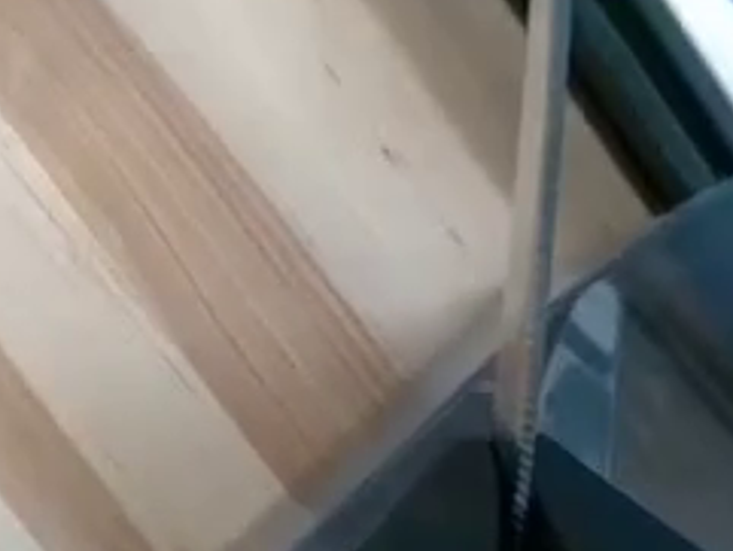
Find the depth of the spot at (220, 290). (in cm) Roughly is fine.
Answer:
About 20 cm from the camera.
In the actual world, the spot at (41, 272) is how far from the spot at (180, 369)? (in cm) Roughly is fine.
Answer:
Looks like 3 cm.
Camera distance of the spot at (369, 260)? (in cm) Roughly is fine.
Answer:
It's roughly 21 cm from the lens.
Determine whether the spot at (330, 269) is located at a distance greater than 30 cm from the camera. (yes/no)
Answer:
no
